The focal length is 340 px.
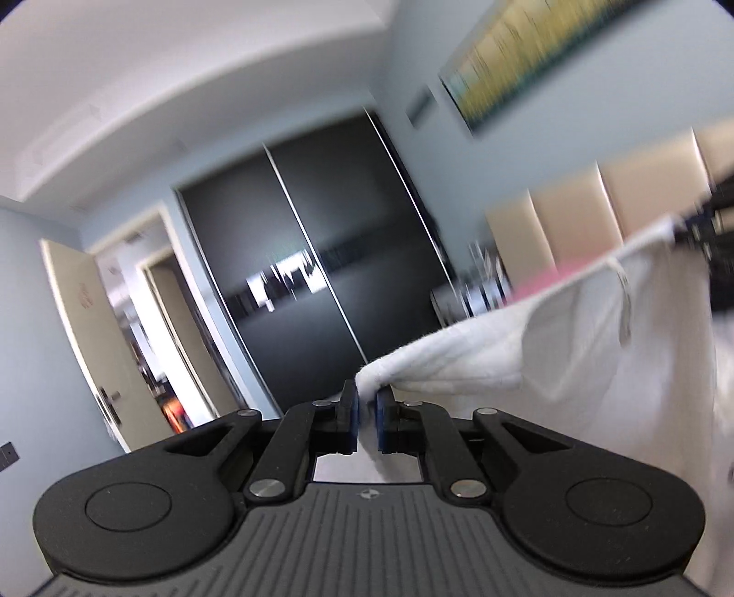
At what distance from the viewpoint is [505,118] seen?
1.47 meters

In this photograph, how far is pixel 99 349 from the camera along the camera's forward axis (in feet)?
5.86

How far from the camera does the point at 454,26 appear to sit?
4.429 ft

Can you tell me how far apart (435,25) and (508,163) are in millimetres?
948

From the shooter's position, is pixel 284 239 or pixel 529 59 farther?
pixel 284 239

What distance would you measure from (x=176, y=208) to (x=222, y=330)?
1.05 m

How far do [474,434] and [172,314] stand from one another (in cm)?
437.1

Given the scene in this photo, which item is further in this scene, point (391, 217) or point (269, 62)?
point (391, 217)

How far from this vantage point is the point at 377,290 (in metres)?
2.72

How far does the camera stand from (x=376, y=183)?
8.882ft

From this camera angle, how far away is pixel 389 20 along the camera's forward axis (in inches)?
66.83

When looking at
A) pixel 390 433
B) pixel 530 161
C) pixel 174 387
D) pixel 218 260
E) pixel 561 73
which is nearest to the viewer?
pixel 390 433

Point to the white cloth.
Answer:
[573, 348]

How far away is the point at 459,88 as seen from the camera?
5.364ft

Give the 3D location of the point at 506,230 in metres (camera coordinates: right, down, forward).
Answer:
(0.774, -0.427, 1.800)

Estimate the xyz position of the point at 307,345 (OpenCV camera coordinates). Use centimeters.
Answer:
(-48.5, 30.8, 262.4)

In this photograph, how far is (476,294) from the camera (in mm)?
2036

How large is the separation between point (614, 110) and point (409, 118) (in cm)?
167.4
